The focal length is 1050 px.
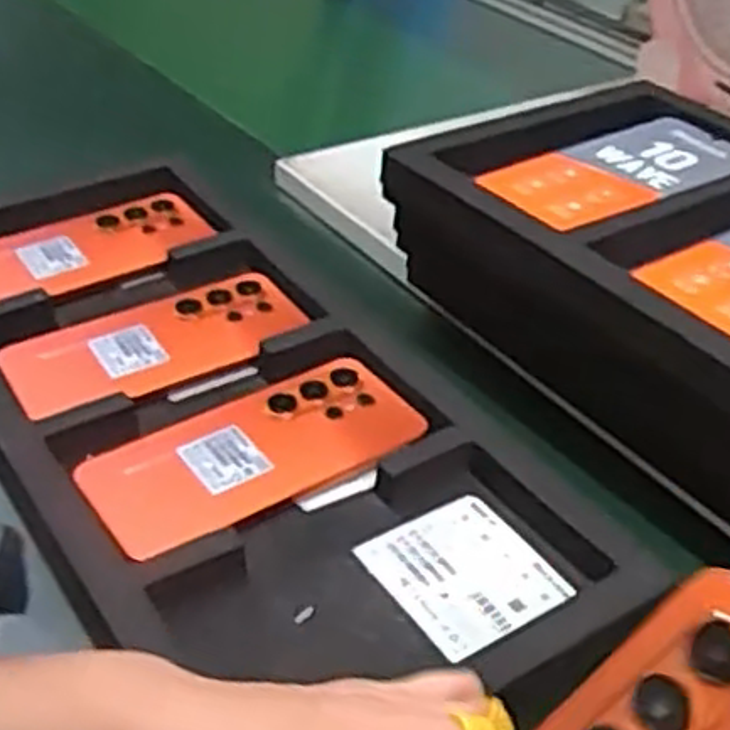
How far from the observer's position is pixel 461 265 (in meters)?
0.570

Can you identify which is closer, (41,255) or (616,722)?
(616,722)

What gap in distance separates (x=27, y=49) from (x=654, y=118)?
1.968 feet

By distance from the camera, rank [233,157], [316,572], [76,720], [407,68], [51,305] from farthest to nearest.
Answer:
[407,68] → [233,157] → [51,305] → [316,572] → [76,720]

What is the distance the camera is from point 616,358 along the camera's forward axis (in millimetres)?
491

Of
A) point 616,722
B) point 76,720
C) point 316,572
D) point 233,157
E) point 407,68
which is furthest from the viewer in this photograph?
point 407,68

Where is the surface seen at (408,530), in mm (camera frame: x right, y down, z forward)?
(21, 79, 501)

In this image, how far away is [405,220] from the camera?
0.600m

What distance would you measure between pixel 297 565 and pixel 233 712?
0.151m

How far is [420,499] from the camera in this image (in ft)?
1.705

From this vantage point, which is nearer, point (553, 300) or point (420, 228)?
point (553, 300)

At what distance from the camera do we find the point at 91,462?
0.520 m

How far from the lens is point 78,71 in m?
0.958

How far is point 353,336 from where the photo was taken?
59.7 centimetres

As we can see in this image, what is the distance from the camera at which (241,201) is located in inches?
30.93

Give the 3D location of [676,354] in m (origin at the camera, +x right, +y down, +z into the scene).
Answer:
(0.135, -0.004, 0.461)

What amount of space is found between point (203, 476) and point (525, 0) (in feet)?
2.811

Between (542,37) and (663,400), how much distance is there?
2.515 ft

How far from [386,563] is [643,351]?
151mm

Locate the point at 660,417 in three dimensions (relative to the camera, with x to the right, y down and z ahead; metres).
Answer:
(0.136, 0.024, 0.488)

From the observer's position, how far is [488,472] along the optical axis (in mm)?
523

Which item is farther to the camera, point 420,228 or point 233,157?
point 233,157

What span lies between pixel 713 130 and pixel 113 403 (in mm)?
394
